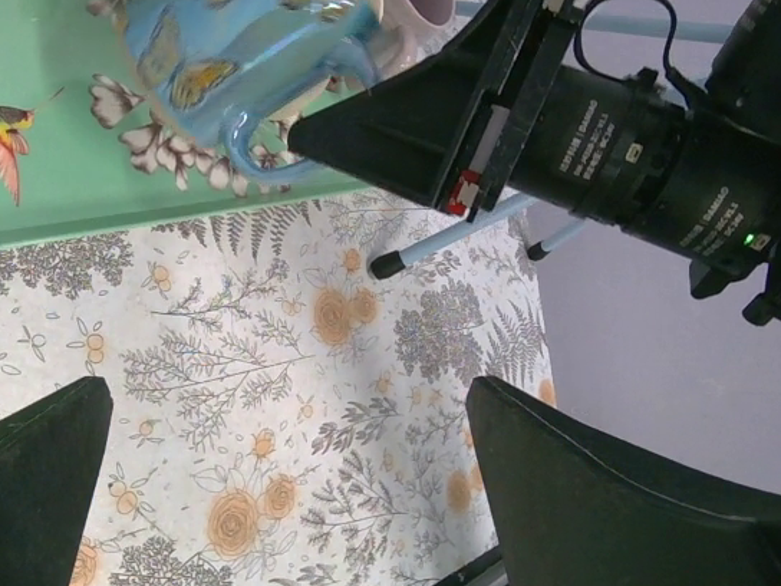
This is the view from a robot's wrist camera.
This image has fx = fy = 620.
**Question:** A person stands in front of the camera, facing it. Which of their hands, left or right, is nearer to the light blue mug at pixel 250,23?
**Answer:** right

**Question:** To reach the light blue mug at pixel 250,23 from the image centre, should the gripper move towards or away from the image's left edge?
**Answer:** towards

